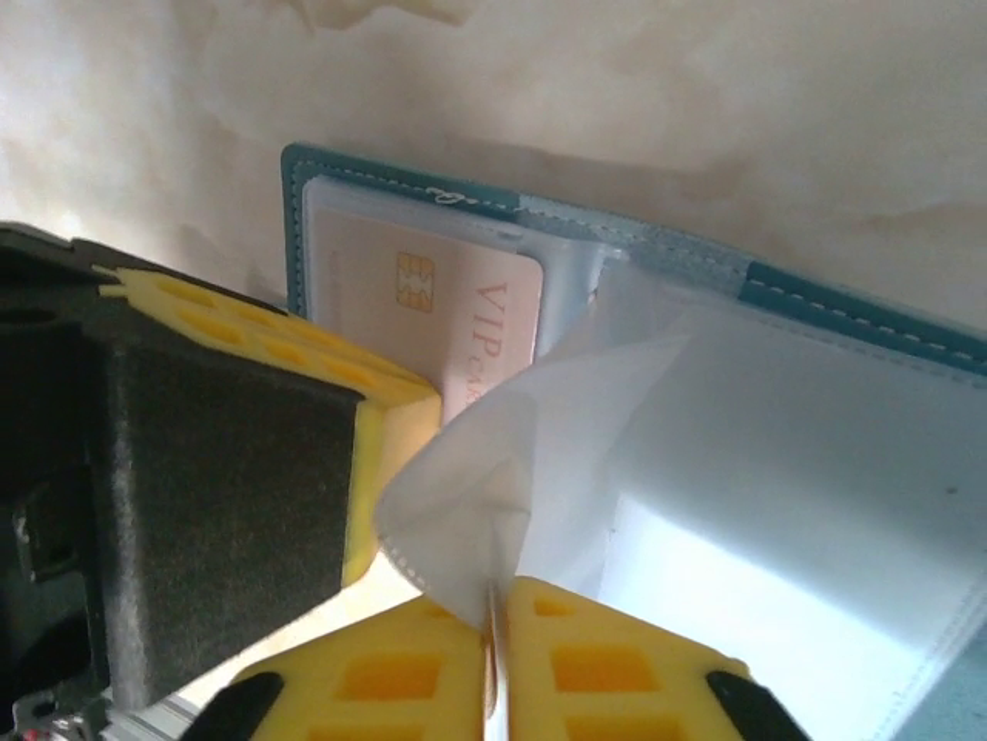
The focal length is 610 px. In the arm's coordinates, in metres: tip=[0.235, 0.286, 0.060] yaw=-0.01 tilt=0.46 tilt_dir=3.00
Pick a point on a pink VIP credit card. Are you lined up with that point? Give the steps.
Pink VIP credit card: at (440, 304)
Where the gripper would land: (566, 501)
Error right in the picture: about -0.032 m
Error up in the picture: about 0.034 m
Picture right, in the arm's axes = (cos(yaw), sin(yaw)) = (cos(-0.01), sin(-0.01)) = (1.000, -0.010)
Picture up, in the arm's axes = (-sin(yaw), cos(yaw)) = (0.010, 1.000)
Move = error right * picture right + error up * picture up = -0.032 * (1.000, -0.010) + 0.034 * (0.010, 1.000) = (-0.032, 0.034) m
Goal = tip + move = (0.235, 0.286) + (-0.032, 0.034) = (0.203, 0.320) m
Distance to move = sqrt((-0.032)^2 + 0.034^2) = 0.047 m
Lined up (within 0.02 m)? 0.047 >= 0.02, so no
